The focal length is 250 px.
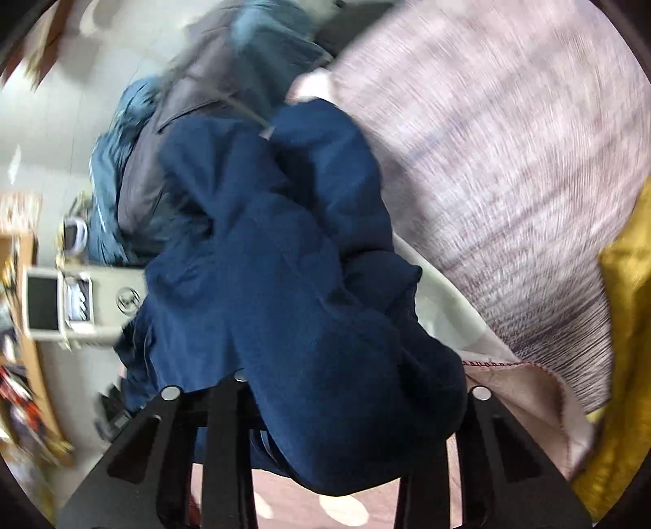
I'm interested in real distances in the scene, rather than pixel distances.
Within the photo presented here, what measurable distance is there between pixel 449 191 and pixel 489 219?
0.121ft

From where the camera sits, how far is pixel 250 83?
0.451m

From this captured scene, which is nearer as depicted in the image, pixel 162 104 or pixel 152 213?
pixel 162 104

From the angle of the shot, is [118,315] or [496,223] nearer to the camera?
[496,223]

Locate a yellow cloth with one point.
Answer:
(627,325)

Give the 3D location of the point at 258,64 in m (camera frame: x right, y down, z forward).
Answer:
(-0.151, -0.462, 0.422)

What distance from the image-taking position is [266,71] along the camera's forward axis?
446mm

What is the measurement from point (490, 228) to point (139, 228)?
1.381 metres

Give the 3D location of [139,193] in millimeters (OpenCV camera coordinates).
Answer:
(-723, -287, 757)

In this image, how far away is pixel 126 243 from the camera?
108.0 cm

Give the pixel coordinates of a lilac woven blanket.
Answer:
(508, 162)

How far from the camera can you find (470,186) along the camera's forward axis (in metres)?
0.154

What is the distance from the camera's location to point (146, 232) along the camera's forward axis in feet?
3.586

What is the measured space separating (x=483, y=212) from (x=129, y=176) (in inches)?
52.50

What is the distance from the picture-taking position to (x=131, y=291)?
983 millimetres

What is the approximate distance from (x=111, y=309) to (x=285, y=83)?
1206mm

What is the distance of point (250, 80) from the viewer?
444mm

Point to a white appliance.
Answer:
[61,305]

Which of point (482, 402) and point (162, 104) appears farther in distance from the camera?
point (162, 104)

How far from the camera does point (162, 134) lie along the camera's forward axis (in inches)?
20.57
